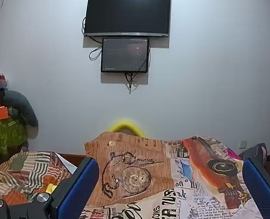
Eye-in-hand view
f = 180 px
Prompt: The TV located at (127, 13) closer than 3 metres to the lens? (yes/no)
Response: Yes

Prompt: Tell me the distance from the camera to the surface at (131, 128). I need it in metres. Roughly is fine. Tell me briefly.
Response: The surface at (131, 128) sits about 1.6 metres away.

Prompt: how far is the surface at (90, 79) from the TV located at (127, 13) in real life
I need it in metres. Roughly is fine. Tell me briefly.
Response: My estimate is 0.6 metres.

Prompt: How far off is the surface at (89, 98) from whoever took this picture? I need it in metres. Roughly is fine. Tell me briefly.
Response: Estimated at 1.6 metres.

